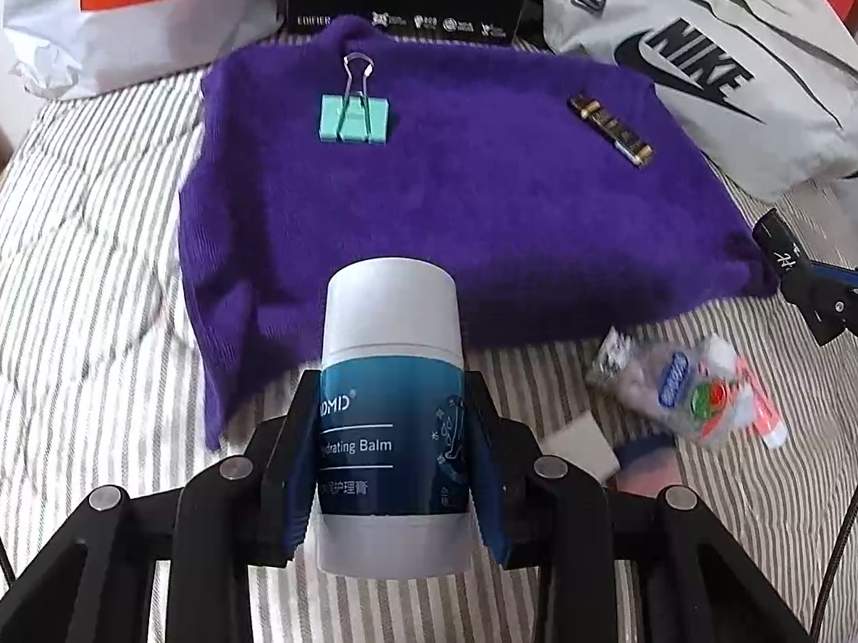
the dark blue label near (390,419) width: 3.2 centimetres
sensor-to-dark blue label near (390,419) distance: 8.9 centimetres
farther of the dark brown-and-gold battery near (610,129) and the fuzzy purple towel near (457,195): The dark brown-and-gold battery
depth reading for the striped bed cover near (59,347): 18.5 centimetres
